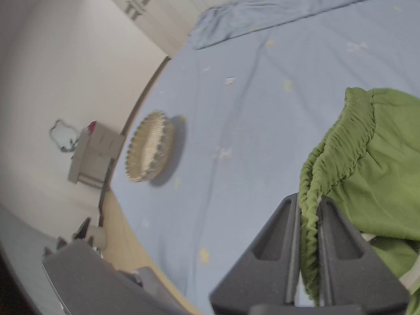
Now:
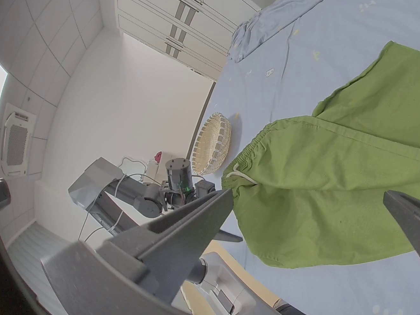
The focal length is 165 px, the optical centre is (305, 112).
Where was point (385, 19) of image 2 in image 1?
[372, 72]
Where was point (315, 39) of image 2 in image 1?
[290, 62]
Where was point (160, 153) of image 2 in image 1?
[94, 123]
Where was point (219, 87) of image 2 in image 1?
[171, 69]
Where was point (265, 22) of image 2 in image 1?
[239, 16]
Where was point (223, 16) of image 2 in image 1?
out of view
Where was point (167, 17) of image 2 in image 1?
out of view
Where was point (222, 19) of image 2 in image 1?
out of view
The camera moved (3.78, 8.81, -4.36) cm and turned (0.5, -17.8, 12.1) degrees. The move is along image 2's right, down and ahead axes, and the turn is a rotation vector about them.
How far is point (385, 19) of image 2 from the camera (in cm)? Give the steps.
Same point in image 1: (372, 72)
Lens distortion: too large to triangulate
Depth by eye ≈ 32.1 cm
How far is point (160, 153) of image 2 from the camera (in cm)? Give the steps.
Same point in image 1: (94, 123)
Lens distortion: too large to triangulate
Depth by eye ≈ 252.1 cm
